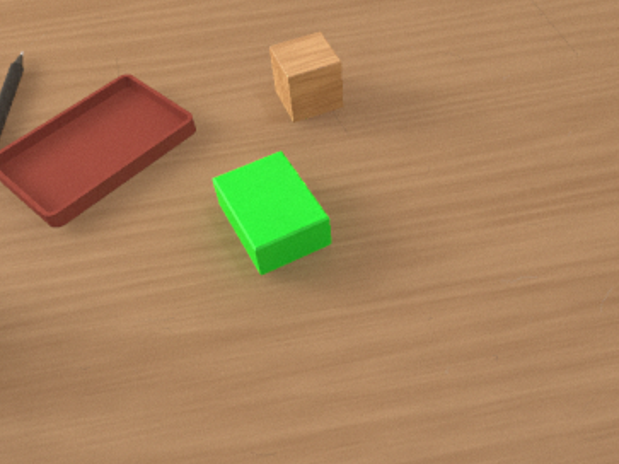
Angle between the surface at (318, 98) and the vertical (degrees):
0
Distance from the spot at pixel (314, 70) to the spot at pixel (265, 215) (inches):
4.5
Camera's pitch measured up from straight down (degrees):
40
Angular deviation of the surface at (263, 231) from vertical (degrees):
90
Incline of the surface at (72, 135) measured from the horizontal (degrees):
0
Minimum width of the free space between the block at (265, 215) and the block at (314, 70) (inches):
2.0
